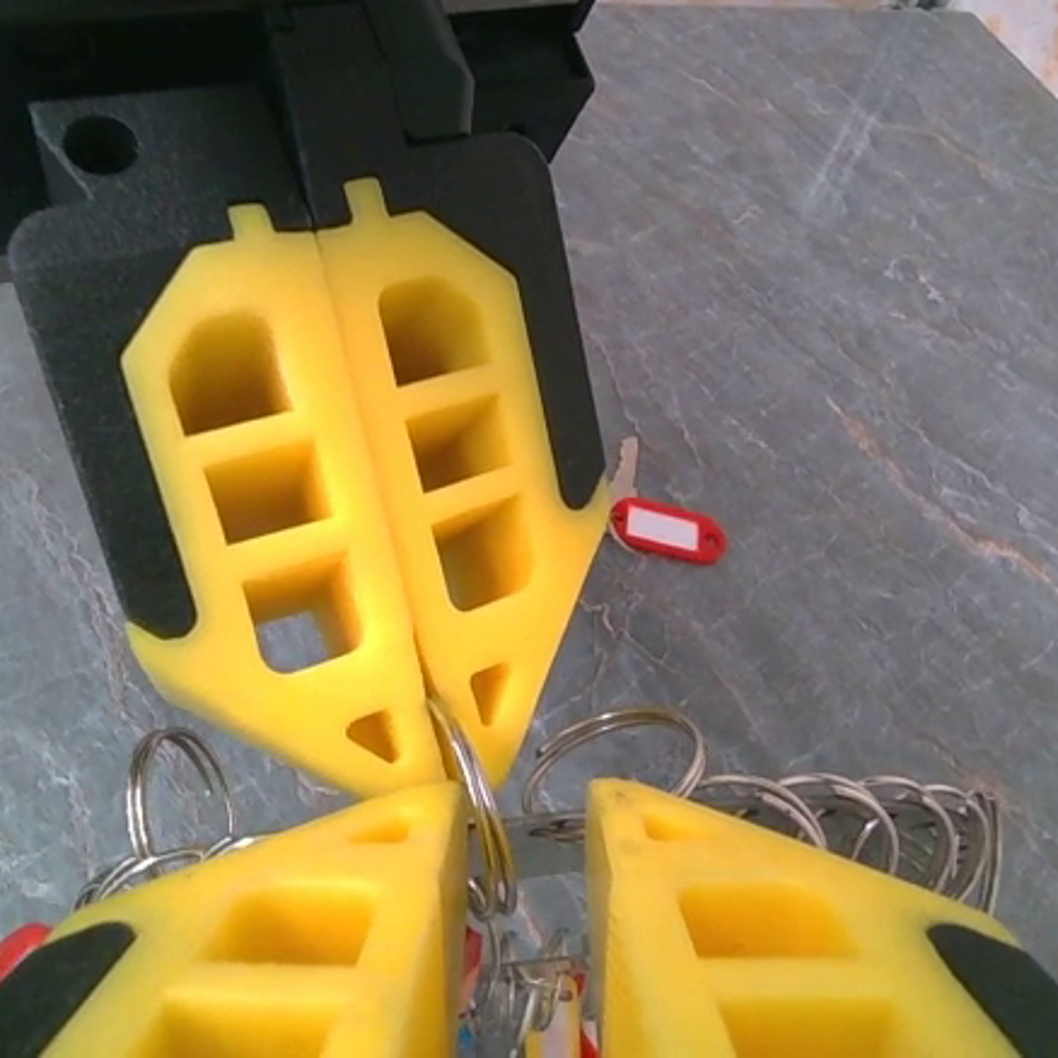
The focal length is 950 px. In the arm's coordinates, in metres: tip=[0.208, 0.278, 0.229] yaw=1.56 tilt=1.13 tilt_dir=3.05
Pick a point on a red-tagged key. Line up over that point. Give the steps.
Red-tagged key: at (655, 527)
Spot straight below the gripper: below the image
Offset right in the image ≈ 0.086 m
Offset up in the image ≈ 0.187 m
Image right, in the arm's axes = (cos(yaw), sin(yaw)) = (cos(1.56), sin(1.56)) = (0.011, 1.000)
Image up, in the arm's axes = (-sin(yaw), cos(yaw)) = (-1.000, 0.011)
Move = offset right × image right + offset up × image up = 0.086 × (0.011, 1.000) + 0.187 × (-1.000, 0.011) = (-0.186, 0.088) m
Goal = tip + move = (0.208, 0.278) + (-0.186, 0.088) = (0.022, 0.366) m
Distance to move = √((-0.186)² + 0.088²) = 0.206 m
Lined up to begin with (within 0.02 m)? 0.206 ≥ 0.02, so no
